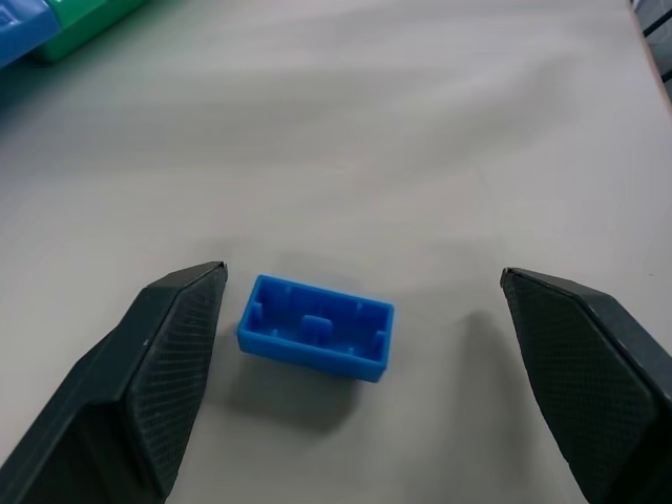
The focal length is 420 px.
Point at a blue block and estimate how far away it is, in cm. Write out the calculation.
Position in the image: (322, 330)
Endpoints: (245, 311), (388, 344)
Size in the image = √((388 − 245)² + (344 − 311)²) = 147 px
Real size ≈ 2.9 cm
Distance from the camera = focal length × real size / size in the image = 420 × 2.9 / 147 = 8.3 cm
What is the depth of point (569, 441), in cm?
7.0
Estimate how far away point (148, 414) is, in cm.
6.1
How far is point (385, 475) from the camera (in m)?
0.084
